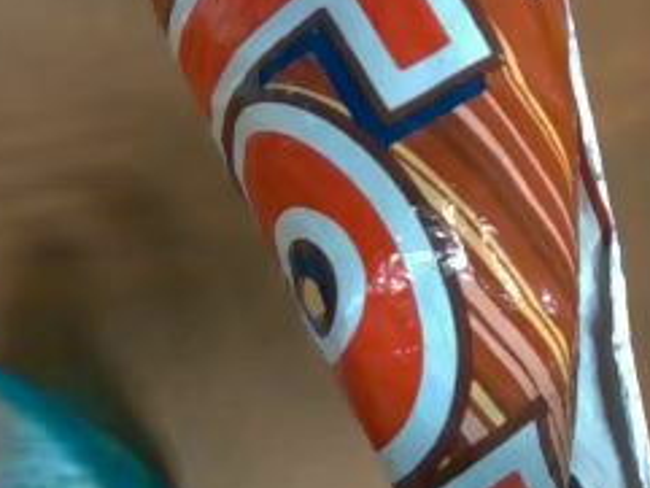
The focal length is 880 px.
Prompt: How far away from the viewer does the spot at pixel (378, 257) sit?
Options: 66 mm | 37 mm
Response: 66 mm

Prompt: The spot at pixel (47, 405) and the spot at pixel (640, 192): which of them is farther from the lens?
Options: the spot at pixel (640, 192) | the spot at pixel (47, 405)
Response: the spot at pixel (640, 192)

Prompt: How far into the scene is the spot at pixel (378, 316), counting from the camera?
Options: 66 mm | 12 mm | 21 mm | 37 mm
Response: 66 mm

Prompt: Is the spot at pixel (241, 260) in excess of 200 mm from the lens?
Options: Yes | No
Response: Yes

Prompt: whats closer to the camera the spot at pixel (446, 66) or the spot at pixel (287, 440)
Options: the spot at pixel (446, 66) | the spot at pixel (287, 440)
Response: the spot at pixel (446, 66)

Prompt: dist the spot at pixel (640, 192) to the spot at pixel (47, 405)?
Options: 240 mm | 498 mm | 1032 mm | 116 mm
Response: 240 mm

